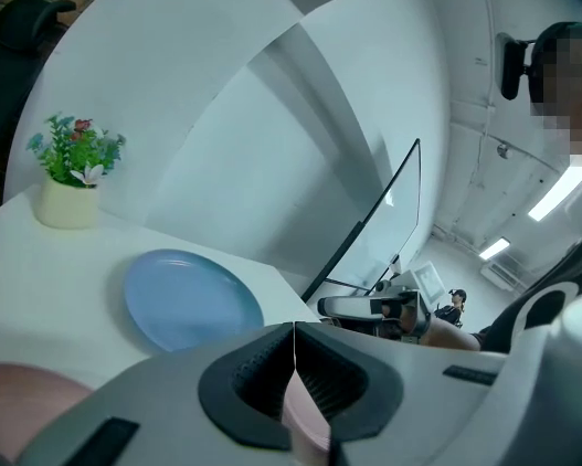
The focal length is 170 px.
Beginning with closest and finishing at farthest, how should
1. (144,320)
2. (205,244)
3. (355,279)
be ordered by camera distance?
(144,320), (205,244), (355,279)

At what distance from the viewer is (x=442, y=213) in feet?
10.189

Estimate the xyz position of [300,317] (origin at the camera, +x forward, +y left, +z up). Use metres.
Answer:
(0.475, -0.030, -0.258)

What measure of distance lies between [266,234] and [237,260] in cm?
30.5

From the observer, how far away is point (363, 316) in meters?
0.184

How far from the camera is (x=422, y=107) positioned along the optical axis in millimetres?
890

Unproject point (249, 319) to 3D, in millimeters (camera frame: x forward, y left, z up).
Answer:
(303, 84, -172)

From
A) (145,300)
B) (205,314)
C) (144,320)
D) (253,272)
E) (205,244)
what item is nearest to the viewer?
(144,320)

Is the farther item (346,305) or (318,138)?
(318,138)

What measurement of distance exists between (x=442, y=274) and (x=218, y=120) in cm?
566.3

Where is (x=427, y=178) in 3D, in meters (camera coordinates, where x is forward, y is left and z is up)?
(1.628, -1.630, 0.673)

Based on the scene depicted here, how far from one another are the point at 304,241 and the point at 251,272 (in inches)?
21.60

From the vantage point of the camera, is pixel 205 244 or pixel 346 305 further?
pixel 205 244

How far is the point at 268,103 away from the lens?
538 mm

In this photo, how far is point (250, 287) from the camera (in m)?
0.452

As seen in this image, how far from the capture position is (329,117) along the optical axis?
698 mm

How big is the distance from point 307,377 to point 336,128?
931mm

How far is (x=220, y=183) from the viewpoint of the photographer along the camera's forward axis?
0.588m

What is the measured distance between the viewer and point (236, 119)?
508 millimetres

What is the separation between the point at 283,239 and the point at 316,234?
0.260 metres

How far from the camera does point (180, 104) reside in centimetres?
27.4

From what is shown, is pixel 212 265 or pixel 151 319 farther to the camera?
pixel 212 265

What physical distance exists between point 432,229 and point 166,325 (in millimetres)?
5551
